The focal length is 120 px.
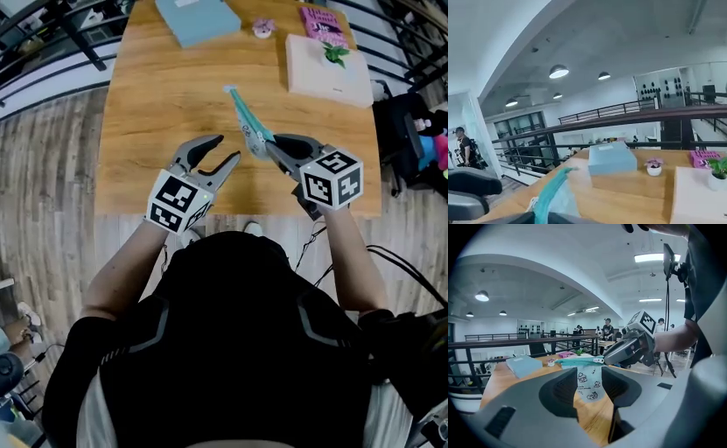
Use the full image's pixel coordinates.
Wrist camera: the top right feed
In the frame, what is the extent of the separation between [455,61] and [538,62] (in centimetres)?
292.9

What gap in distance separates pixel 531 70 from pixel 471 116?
3.210 m

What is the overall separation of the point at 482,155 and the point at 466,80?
6.203 ft

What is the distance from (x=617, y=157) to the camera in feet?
2.096

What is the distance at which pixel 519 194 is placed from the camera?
0.464 metres

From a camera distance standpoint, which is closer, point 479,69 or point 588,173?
point 588,173

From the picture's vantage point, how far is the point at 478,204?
7.0 cm

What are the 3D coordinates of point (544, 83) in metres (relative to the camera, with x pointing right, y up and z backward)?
(-2.114, 1.556, -6.301)

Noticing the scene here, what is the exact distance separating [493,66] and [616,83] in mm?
5643

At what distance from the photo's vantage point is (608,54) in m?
5.892

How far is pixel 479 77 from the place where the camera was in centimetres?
205.6

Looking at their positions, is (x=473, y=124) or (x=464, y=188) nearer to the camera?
(x=464, y=188)

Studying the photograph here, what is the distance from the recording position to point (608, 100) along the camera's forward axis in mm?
6721

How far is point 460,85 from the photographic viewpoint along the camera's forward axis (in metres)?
1.920

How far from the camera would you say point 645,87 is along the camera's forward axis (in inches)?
274.45

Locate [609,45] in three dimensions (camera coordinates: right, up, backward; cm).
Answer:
(92.5, 257.3, -504.9)

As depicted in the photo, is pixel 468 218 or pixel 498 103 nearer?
pixel 468 218
